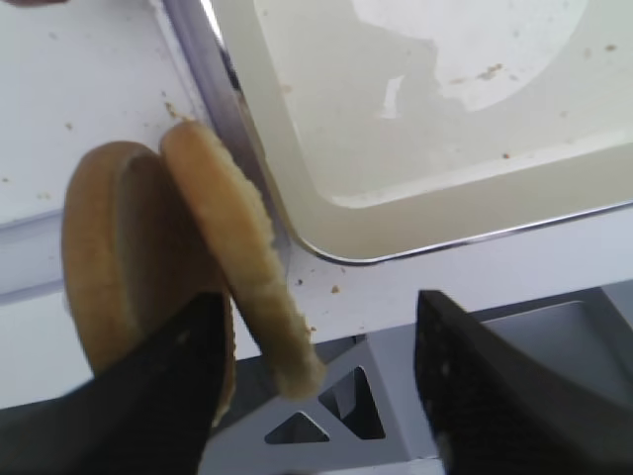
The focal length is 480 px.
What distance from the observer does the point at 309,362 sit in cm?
11.8

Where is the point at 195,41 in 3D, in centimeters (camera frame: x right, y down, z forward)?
(-4.0, -5.7, 15.9)

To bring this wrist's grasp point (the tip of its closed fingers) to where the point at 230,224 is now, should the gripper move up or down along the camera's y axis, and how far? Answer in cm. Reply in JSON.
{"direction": "up", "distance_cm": 2.6}

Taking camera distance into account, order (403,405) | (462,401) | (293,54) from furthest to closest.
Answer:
(403,405)
(293,54)
(462,401)

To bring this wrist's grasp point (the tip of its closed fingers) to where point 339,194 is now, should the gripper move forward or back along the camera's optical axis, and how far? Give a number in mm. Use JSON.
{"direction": "forward", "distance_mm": 67}

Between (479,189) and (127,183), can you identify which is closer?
(127,183)

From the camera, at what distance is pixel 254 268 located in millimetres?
107

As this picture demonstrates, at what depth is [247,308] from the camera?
10.8 centimetres

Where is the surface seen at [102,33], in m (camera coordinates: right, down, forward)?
(-0.070, -0.059, 0.158)

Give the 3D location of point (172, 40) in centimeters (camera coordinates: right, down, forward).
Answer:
(-4.7, -5.7, 15.9)

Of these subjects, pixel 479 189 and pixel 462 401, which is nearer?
pixel 462 401

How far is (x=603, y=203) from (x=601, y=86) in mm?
40

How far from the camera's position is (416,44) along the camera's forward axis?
0.525 feet

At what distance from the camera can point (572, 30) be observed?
6.26 inches

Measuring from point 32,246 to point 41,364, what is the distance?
0.229ft

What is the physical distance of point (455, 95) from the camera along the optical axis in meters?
0.169

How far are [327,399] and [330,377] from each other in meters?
0.023

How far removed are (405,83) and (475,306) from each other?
11.2 cm

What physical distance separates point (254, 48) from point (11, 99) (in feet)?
0.283

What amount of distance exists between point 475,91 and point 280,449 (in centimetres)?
24.9

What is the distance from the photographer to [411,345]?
462mm

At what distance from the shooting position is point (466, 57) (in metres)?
0.163

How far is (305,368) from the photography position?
118mm

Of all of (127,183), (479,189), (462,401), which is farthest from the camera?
(479,189)

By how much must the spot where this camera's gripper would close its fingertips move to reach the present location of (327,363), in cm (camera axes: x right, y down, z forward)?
(0.8, 9.9, 29.1)

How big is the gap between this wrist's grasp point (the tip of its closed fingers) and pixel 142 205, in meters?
0.056

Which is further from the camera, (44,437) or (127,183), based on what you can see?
(127,183)
